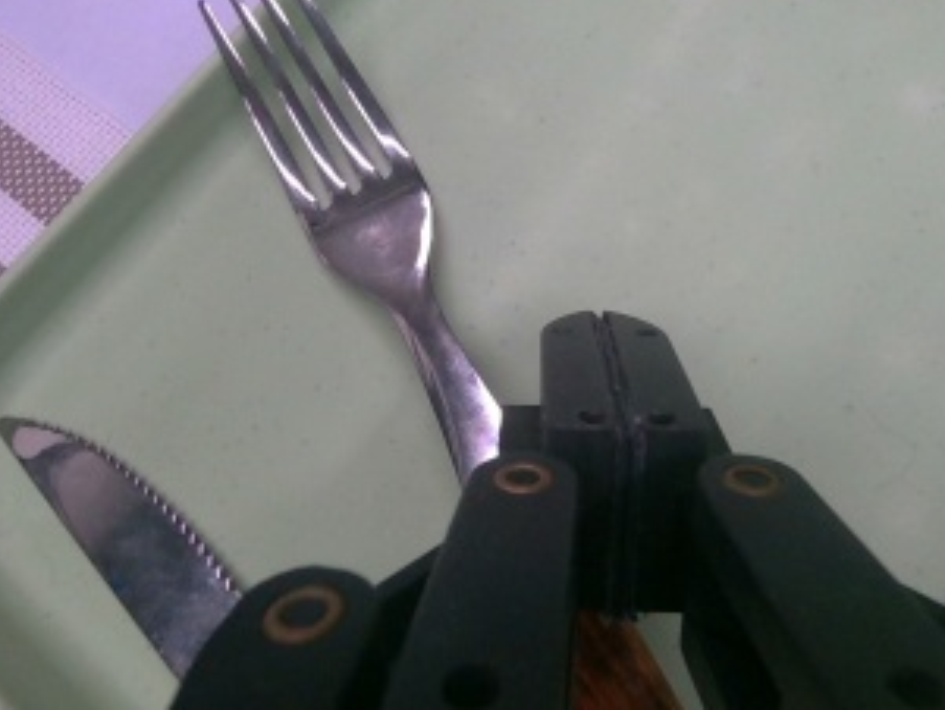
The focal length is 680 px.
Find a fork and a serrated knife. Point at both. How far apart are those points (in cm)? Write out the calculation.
Fork: pixel (359, 196), depth ≈ 13.0 cm
Serrated knife: pixel (158, 567), depth ≈ 11.4 cm
Gap across the image ≈ 7.2 cm
Depth gap = 13.0 - 11.4 = 1.6 cm
Distance = sqrt(gap across the image^2 + depth gap^2) = sqrt(7.2^2 + 1.6^2) = 7.4 cm
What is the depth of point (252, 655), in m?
0.051
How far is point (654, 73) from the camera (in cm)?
13.5
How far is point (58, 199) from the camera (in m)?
0.139
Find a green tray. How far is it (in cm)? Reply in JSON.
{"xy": [830, 158], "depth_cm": 12.8}
